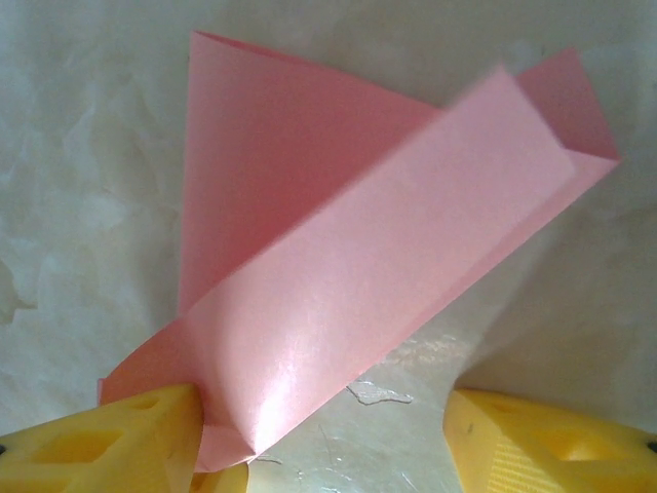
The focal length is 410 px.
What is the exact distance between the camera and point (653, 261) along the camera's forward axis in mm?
65

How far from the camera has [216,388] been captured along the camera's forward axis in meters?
0.094

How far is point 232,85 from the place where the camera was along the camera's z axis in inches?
3.29

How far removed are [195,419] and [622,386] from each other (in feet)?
0.282

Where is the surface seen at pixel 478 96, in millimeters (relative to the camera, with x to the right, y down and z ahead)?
(24, -25, 65)

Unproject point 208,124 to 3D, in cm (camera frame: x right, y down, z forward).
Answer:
(-2.7, -2.8, 9.0)

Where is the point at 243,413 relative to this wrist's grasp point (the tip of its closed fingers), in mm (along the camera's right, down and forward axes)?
(-20, 3, 0)

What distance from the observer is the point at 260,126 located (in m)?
0.082

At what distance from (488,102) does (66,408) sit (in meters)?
0.205

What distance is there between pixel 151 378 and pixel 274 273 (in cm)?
4.4

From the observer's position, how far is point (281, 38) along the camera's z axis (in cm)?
7.7

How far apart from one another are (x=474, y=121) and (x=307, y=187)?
3.2 cm

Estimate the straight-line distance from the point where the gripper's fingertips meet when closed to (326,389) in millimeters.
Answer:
5

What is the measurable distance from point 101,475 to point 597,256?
0.277ft

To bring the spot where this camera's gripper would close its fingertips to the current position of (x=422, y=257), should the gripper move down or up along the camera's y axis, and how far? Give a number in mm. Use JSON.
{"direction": "up", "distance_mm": 34}

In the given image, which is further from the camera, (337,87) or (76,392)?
(76,392)

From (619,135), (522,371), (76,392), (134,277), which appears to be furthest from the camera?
(76,392)

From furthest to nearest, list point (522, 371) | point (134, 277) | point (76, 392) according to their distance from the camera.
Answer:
point (76, 392) > point (134, 277) > point (522, 371)

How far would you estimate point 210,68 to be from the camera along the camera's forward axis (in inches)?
3.37

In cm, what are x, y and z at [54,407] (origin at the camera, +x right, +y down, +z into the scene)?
(-12.5, 7.1, 18.2)

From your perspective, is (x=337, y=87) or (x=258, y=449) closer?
(x=337, y=87)

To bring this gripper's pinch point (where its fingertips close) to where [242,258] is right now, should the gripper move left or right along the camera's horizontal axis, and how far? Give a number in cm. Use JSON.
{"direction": "left", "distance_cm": 2.0}

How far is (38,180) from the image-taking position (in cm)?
12.6

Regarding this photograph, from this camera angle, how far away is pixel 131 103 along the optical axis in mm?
99

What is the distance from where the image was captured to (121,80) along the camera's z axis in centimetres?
9.8

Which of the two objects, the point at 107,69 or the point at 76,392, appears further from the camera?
the point at 76,392

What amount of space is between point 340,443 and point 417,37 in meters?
0.100
